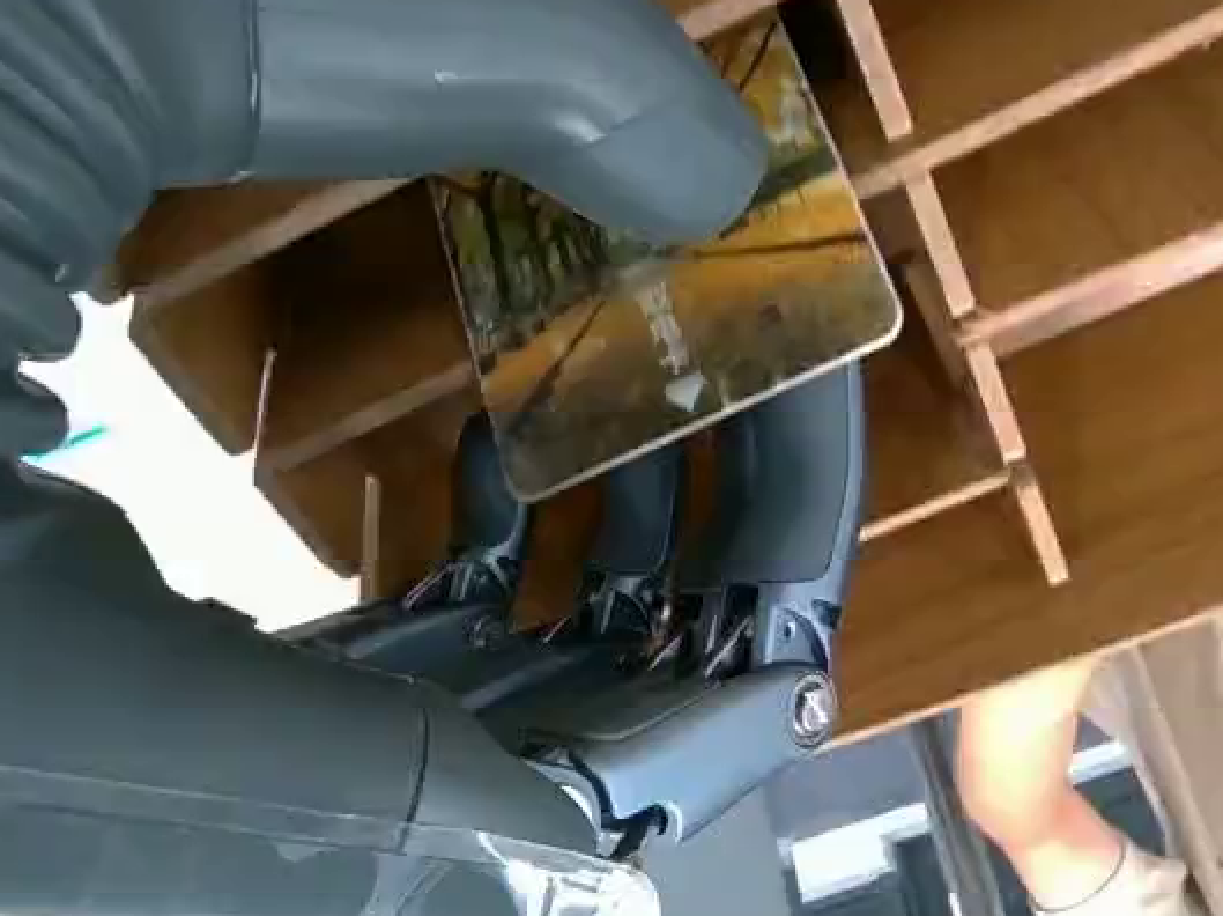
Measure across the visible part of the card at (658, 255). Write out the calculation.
Physical span ≈ 5.4 cm
Opposite edges: (470, 341), (844, 171)
Span in pixels = √((844 − 470)² + (341 − 171)²) = 411 px
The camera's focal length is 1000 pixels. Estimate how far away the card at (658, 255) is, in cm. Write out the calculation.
Depth = focal length × physical span ÷ span in pixels = 1000 × 5.4 ÷ 411 = 13.1 cm
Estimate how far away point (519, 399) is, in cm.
13.1
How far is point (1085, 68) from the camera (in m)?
0.12
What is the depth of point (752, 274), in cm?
12.3
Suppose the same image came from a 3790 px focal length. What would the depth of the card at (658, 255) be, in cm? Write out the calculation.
Depth = focal length × physical span ÷ span in pixels = 3790 × 5.4 ÷ 411 = 49.8 cm
